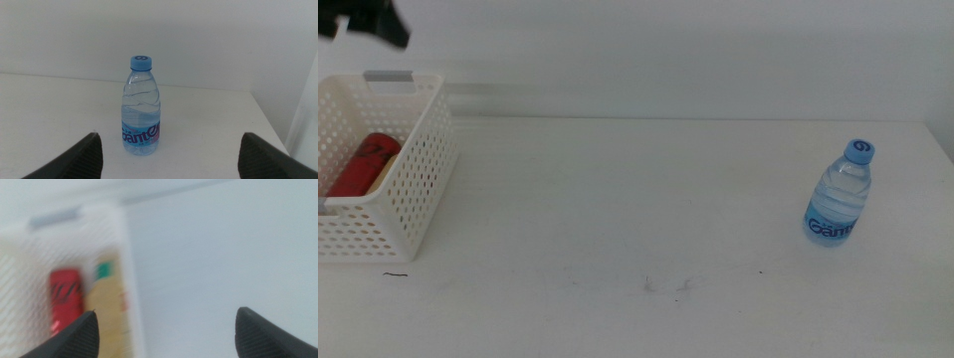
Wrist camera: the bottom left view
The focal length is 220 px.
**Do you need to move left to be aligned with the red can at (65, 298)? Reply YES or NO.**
YES

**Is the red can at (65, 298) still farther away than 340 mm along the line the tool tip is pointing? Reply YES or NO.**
NO

